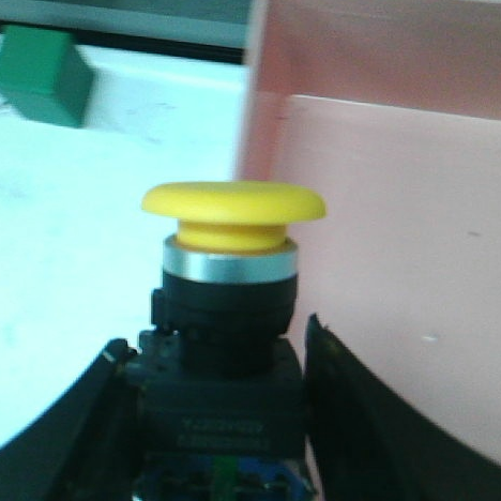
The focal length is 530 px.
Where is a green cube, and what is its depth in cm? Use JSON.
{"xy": [40, 73], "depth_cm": 34.2}
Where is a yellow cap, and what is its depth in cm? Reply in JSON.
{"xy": [226, 216], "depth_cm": 8.8}
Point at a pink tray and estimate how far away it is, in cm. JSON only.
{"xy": [404, 102], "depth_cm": 34.7}
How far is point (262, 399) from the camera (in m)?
0.091
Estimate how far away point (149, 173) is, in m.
0.368
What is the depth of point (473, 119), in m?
0.346
